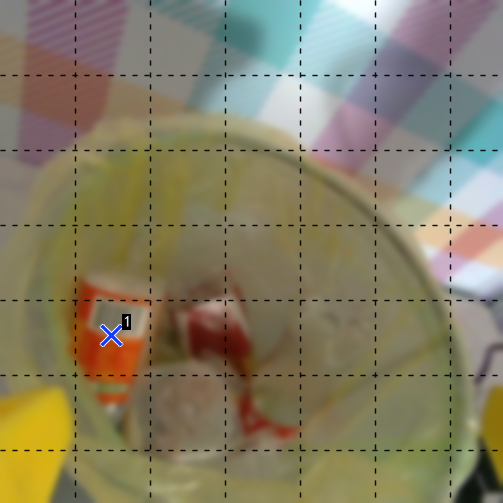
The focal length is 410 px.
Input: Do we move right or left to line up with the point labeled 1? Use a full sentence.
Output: To center on the point labeled 1, the arm must translate left.
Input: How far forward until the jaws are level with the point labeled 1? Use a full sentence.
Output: Ignoring sideways offset, the point labeled 1 is ahead of the fingertips along the tool axis by 14.6 centimeters.
